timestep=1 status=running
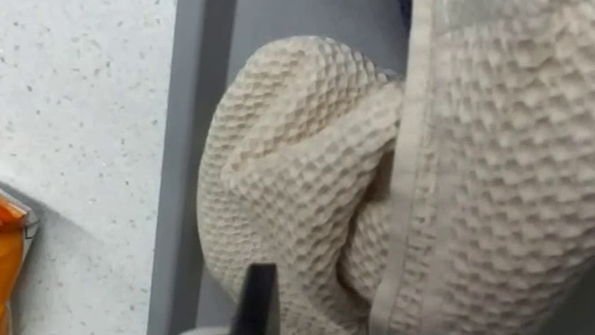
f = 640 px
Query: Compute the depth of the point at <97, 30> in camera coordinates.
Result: 299 mm
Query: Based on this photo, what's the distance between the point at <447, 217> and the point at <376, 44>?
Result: 126 mm
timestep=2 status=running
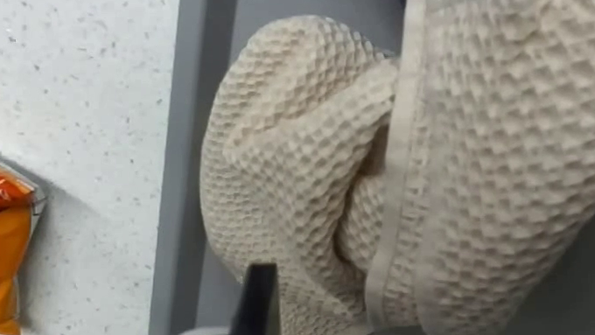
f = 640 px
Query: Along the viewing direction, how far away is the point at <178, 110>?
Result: 294 mm
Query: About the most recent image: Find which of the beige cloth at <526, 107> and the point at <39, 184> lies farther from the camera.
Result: The point at <39, 184>
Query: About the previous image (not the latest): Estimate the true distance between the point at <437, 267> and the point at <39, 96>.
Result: 227 mm
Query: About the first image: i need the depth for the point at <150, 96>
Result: 302 mm
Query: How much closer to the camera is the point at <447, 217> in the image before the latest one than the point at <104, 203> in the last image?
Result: 180 mm
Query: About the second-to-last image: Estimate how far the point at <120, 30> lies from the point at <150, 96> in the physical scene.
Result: 31 mm
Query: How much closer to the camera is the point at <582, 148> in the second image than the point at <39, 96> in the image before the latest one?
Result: 176 mm
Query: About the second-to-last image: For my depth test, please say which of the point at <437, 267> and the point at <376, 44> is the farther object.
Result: The point at <376, 44>
